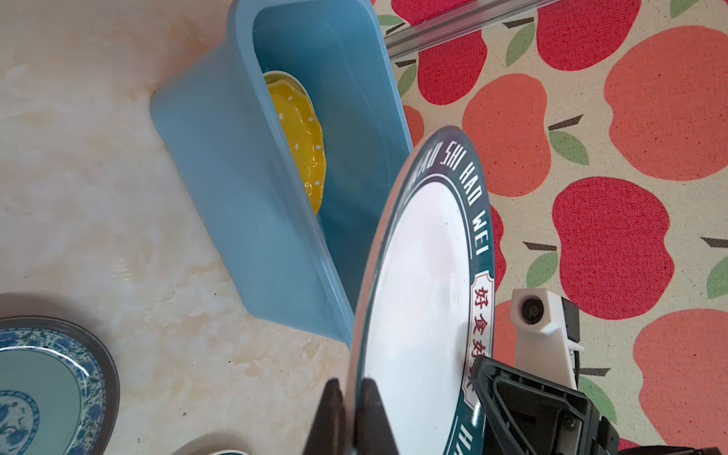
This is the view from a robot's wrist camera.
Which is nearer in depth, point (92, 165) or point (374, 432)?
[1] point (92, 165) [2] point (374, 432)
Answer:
[2] point (374, 432)
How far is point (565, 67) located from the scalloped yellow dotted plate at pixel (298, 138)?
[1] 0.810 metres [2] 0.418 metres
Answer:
[2] 0.418 metres
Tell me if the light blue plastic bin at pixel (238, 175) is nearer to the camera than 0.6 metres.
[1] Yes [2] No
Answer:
[1] Yes
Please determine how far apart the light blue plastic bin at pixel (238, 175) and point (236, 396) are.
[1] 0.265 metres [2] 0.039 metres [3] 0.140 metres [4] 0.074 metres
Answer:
[1] 0.265 metres
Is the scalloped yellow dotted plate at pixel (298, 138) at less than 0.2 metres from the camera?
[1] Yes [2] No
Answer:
[2] No
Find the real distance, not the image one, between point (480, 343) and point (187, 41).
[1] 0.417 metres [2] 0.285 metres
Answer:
[1] 0.417 metres
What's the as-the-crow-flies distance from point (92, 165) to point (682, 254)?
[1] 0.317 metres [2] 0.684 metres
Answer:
[2] 0.684 metres
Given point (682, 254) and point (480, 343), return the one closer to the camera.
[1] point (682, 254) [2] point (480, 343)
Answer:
[2] point (480, 343)
